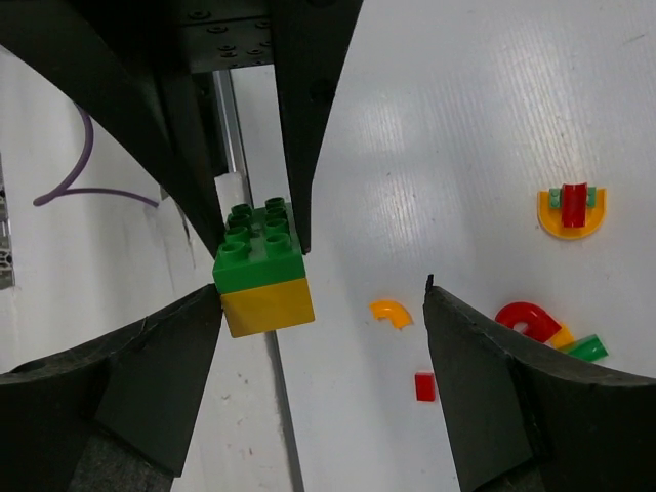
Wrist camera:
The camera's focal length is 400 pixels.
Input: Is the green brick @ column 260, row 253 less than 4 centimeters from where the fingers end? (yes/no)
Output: yes
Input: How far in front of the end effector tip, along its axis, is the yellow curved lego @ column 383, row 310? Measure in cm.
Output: Around 12 centimeters to go.
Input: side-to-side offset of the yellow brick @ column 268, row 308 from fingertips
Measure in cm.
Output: Around 2 centimeters left.
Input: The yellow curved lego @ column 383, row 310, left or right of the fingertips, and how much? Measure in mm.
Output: My estimate is 50 millimeters right.
